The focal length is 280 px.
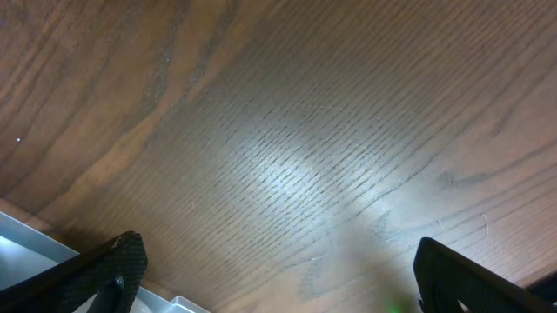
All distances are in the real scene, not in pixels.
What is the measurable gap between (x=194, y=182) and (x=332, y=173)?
10.8 cm

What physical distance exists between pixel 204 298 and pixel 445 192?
0.246 metres

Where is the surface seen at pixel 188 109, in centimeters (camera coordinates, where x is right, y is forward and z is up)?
(-6.0, 19.2, 3.1)

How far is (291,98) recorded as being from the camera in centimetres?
19.2

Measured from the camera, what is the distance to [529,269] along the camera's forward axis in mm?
291

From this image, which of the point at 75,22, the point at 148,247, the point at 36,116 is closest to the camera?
the point at 75,22

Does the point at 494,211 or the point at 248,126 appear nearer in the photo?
the point at 248,126

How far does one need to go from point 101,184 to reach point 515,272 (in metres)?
0.404

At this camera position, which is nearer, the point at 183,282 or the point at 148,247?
the point at 148,247

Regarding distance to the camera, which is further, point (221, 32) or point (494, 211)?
point (494, 211)

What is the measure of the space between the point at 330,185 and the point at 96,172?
0.180m

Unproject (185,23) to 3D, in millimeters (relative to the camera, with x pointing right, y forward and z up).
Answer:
(-54, 168, 79)

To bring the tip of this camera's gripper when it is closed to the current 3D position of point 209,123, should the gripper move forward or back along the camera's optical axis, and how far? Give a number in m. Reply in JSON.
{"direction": "forward", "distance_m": 0.102}

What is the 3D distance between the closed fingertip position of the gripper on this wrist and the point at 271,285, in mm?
205

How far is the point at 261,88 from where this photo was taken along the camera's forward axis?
0.188 meters

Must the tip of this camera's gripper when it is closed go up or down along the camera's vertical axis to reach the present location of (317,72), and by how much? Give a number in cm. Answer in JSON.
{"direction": "up", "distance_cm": 8.9}

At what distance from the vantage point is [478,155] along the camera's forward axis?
22.2cm

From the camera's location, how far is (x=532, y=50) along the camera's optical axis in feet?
0.612

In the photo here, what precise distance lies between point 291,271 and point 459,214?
16.1 centimetres

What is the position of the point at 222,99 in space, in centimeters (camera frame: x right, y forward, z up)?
(-3.6, 19.0, 3.8)

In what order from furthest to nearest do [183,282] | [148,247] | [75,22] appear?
1. [183,282]
2. [148,247]
3. [75,22]

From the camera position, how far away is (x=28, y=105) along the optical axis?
0.607 feet

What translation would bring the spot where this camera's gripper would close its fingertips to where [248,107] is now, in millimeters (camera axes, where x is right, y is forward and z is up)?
(-19, 99, 68)

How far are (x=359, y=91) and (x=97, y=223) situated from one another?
0.231 metres

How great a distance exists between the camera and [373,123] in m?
0.204

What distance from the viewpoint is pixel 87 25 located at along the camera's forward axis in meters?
0.166

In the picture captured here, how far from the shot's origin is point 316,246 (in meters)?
0.256
